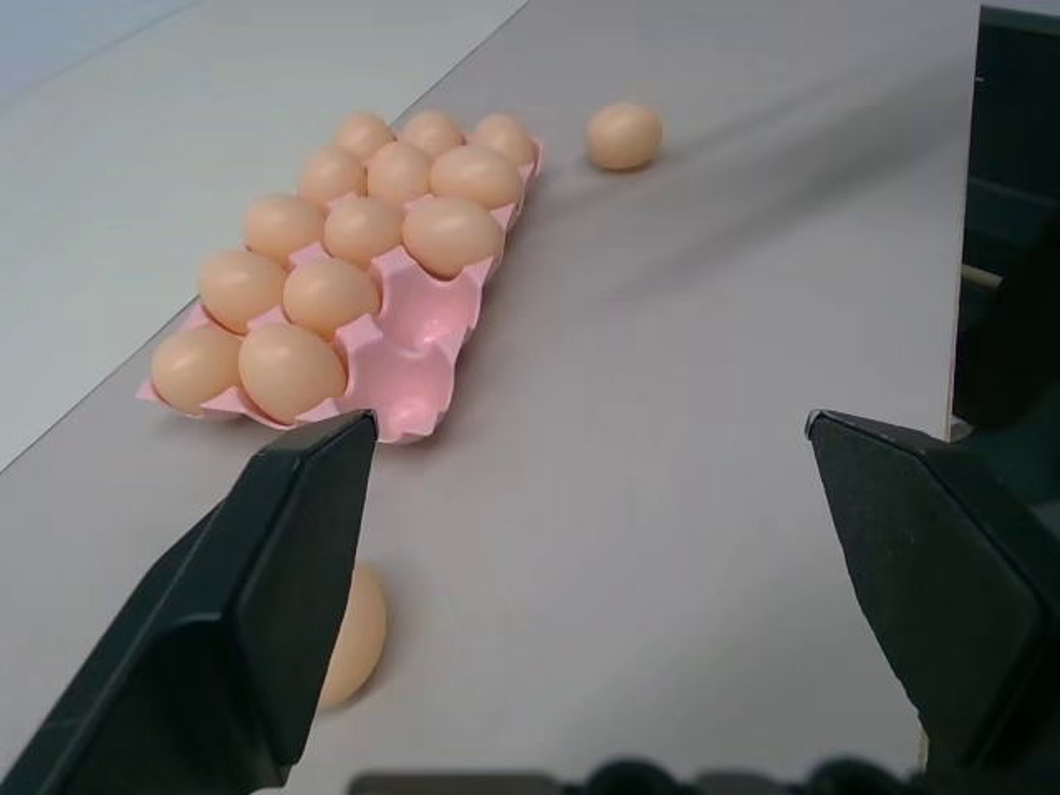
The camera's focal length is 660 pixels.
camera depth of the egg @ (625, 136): 37.8 centimetres
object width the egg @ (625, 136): 4.5 centimetres
